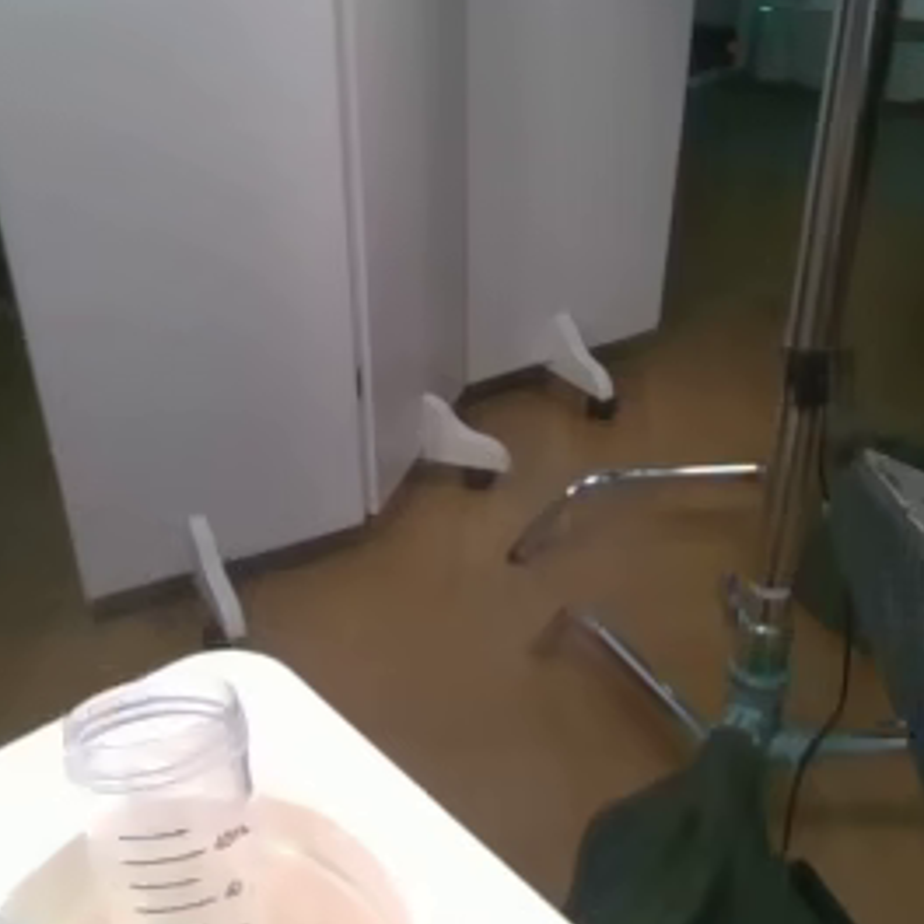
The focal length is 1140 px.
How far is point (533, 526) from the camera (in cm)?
155.2
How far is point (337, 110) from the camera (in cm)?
125.2
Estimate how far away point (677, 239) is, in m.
2.382
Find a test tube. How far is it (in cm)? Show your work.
Location: (155, 733)
Edge pixels: (93, 860), (253, 847)
Span in the image = √((253 − 93)² + (860 − 847)²) = 161 px
True span ≈ 2.7 cm
Distance from the camera = focal length × true span / span in the image = 1140 × 2.7 / 161 = 19.1 cm
